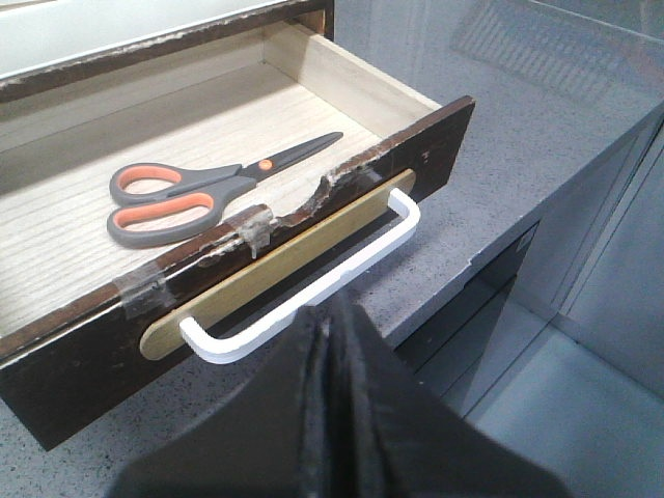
### From where this photo was taken, how far away is the spot at (327, 169) in centimeters? No need to be exact.
40

### Is the spot at (79, 416) or is the spot at (123, 449) the farther one from the camera?
spot at (123, 449)

### What's the as-the-crow-flies distance from the spot at (222, 396) to the spot at (79, 416) in centimeters? No need to be exact.
16

### Judge whether the spot at (222, 396) lies more than 48 centimeters away from the camera.
Nope.

### What's the camera depth reading for the spot at (253, 405) in centimeters? No need to be exact.
7

### camera to the spot at (126, 138) longer than camera to the spot at (579, 59)?
Nope.

